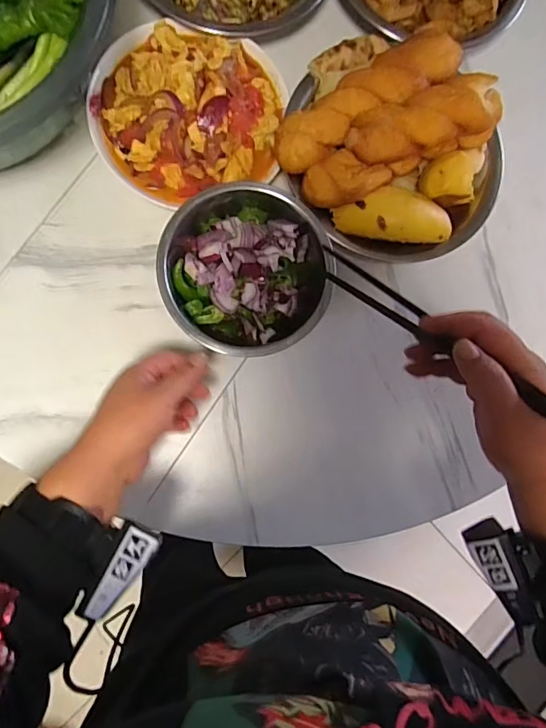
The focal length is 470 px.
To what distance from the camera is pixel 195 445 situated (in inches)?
19.30

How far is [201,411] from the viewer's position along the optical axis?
0.493 meters

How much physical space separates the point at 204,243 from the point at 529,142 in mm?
411

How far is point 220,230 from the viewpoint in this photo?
481mm

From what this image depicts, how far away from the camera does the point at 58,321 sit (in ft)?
1.589

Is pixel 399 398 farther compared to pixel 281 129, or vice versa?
pixel 399 398

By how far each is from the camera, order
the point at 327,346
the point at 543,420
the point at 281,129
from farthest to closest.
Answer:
the point at 327,346 > the point at 281,129 > the point at 543,420

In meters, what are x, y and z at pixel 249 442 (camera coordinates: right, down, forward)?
(-0.025, 0.082, 0.498)

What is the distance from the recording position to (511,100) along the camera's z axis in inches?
22.26

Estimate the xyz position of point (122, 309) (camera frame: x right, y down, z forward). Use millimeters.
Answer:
(-156, -56, 491)

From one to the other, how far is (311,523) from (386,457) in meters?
0.108

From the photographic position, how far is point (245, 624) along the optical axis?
0.306m

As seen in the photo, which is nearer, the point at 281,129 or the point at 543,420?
the point at 543,420

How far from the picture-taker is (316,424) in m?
0.518

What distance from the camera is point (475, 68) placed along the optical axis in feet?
1.903

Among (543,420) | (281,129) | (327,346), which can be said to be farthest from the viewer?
(327,346)

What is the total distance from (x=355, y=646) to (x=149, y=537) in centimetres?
16.1

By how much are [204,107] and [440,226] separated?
0.260 metres

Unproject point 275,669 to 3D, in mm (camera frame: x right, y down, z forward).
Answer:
(2, 169, 262)

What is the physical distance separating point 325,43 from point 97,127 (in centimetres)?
28.5

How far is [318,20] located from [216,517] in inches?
22.66

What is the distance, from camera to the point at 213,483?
0.489 meters
